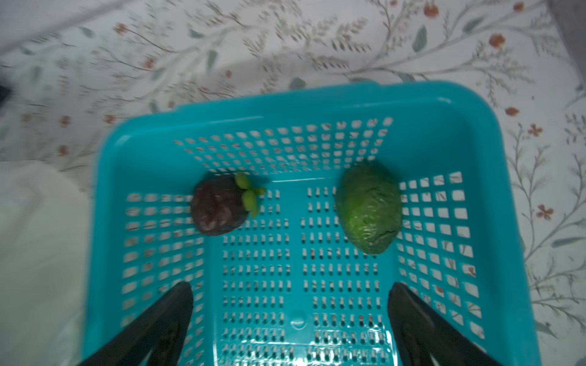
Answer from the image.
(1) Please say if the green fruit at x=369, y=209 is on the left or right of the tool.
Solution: right
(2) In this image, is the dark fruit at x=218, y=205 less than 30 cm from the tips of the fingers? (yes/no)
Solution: yes
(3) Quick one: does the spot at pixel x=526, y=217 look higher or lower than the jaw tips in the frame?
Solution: higher
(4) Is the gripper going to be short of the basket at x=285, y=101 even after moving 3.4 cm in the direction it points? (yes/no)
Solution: yes
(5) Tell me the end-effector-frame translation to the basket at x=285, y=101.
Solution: left: 0.4 cm, up: 7.2 cm, forward: 7.3 cm
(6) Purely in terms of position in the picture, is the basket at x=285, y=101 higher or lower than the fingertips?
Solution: higher
